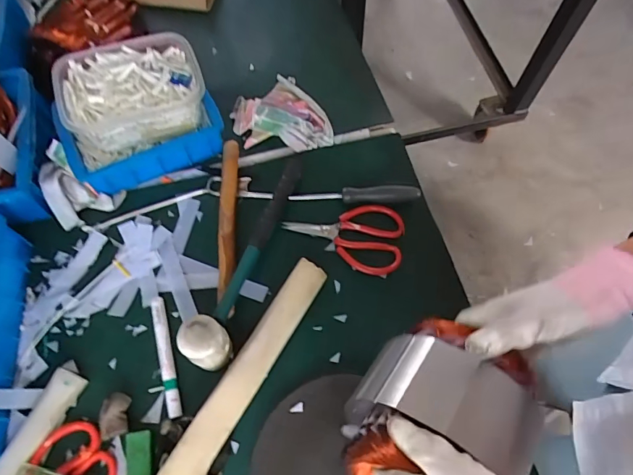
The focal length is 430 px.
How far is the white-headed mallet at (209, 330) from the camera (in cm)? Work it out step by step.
Opposite edges: (301, 164), (179, 351)
Physical size parallel to the image plane: about 27.7 cm
Size in pixels = sqrt((301 - 179)^2 + (351 - 164)^2) = 223 px
Depth = focal length * physical size / size in pixels = 430 * 27.7 / 223 = 53.4 cm
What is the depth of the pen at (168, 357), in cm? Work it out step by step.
Opposite edges: (156, 296), (175, 418)
Physical size parallel to the image plane: about 14.7 cm
Size in pixels = sqrt((175 - 156)^2 + (418 - 296)^2) = 123 px
Depth = focal length * physical size / size in pixels = 430 * 14.7 / 123 = 51.4 cm
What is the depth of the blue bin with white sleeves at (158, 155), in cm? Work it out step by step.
Opposite edges: (59, 139), (204, 84)
Physical size parallel to the image plane: about 20.8 cm
Size in pixels = sqrt((204 - 59)^2 + (139 - 84)^2) = 155 px
Depth = focal length * physical size / size in pixels = 430 * 20.8 / 155 = 57.7 cm
